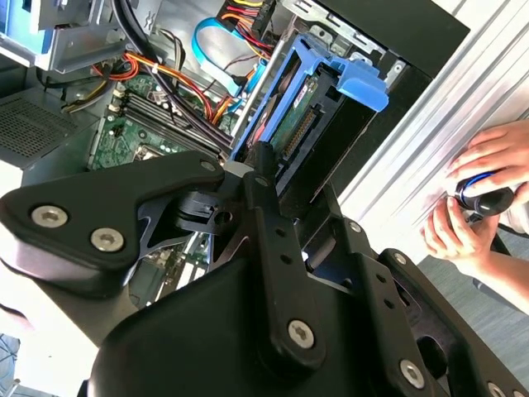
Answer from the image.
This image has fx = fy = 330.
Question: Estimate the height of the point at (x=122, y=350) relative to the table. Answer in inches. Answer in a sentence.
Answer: It's 15.0 in up.

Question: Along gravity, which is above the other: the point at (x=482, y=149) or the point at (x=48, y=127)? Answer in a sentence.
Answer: The point at (x=48, y=127) is higher.

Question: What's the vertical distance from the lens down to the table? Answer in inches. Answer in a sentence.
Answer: It's 16.3 in up.

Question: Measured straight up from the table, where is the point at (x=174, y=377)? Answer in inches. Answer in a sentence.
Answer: Its height is 15.1 in.

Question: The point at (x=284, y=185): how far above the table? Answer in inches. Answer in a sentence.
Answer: Its height is 11.5 in.

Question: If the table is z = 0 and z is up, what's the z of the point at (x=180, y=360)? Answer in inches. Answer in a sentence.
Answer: It's 15.0 in up.

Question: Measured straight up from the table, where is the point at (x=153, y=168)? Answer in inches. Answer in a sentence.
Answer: It's 12.9 in up.

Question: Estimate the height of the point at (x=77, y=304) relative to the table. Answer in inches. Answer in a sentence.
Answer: It's 14.6 in up.

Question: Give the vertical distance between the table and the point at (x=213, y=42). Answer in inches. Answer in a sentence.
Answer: It's 0.0 in up.

